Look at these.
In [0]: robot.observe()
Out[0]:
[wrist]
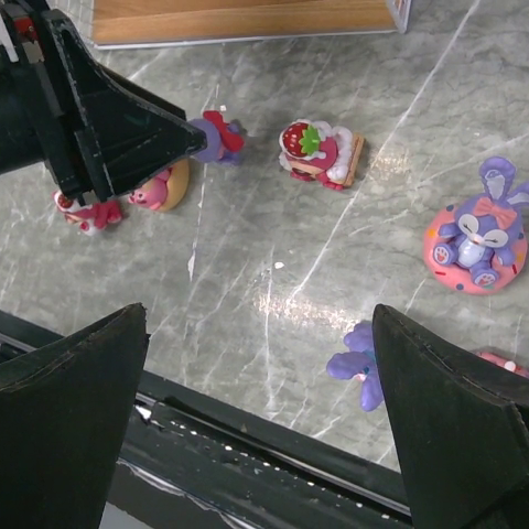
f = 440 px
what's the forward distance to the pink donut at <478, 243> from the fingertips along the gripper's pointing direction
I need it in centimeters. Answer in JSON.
{"value_cm": 9.4}

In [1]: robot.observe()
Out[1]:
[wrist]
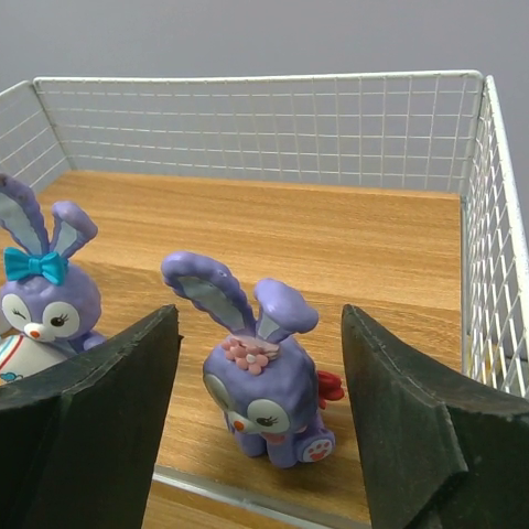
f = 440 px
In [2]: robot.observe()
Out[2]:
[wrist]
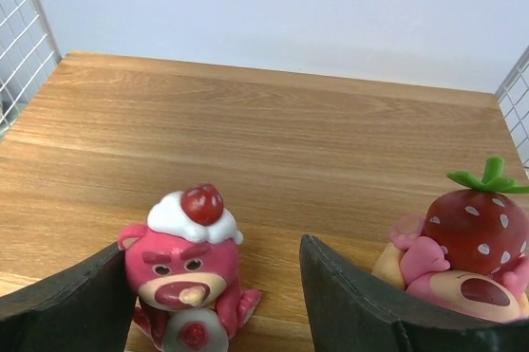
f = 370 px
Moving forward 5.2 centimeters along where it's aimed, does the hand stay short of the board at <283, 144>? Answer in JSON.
{"value": true}

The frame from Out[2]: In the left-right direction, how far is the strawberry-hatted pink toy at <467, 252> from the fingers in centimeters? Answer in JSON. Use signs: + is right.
{"right_cm": 8.2}

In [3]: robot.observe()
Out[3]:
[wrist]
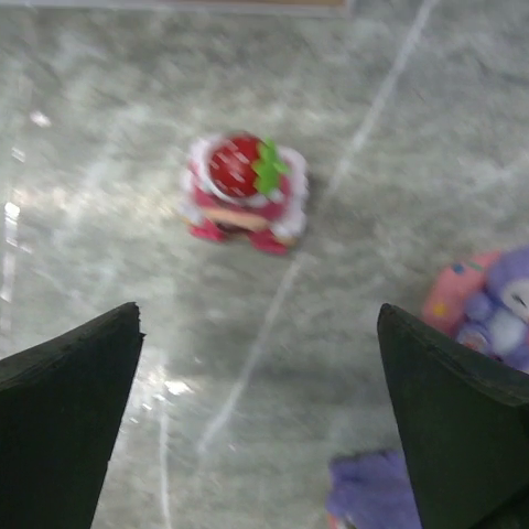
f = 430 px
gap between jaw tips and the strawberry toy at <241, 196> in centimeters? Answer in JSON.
{"value_cm": 4.1}

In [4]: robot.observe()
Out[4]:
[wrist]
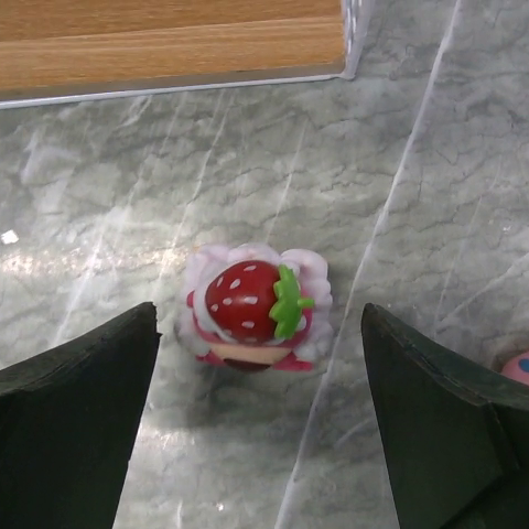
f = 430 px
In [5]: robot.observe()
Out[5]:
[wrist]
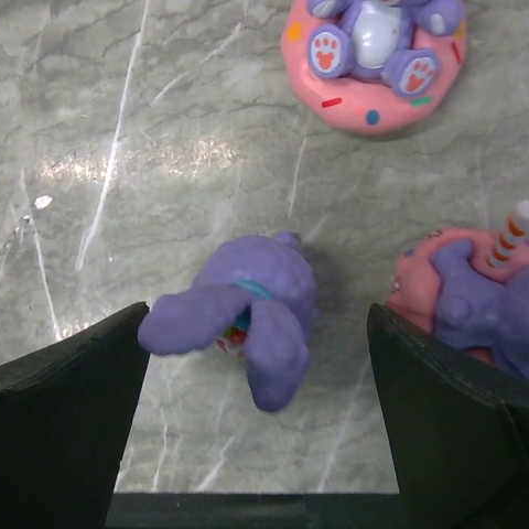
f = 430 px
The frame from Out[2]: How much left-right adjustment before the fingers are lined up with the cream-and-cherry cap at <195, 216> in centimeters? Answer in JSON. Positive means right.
{"right_cm": -0.7}

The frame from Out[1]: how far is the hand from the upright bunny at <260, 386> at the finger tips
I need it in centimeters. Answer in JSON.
{"value_cm": 3.3}

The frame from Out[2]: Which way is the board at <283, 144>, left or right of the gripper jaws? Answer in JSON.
{"value": "right"}

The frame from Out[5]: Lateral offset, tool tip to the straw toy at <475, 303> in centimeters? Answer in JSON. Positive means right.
{"right_cm": 7.0}

